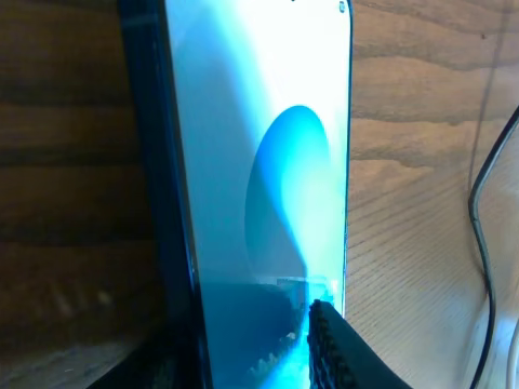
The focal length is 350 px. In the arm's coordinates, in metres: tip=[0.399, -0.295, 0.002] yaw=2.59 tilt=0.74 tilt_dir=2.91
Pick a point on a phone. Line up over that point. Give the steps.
Phone: at (239, 63)
Where the gripper would land: (254, 319)
Error right in the image ≈ -0.008 m
Error up in the image ≈ 0.065 m
Image right, in the arm's axes = (cos(yaw), sin(yaw)) = (cos(2.59), sin(2.59)) = (-0.852, 0.524)
Image up, in the arm's axes = (-sin(yaw), cos(yaw)) = (-0.524, -0.852)
Move = error right × image right + error up × image up = -0.008 × (-0.852, 0.524) + 0.065 × (-0.524, -0.852) = (-0.027, -0.060) m
New position = tip + move = (0.399, -0.295) + (-0.027, -0.060) = (0.372, -0.355) m
Length of the move = √((-0.027)² + (-0.060)²) = 0.066 m
Already lined up (within 0.02 m)? 0.066 ≥ 0.02, so no
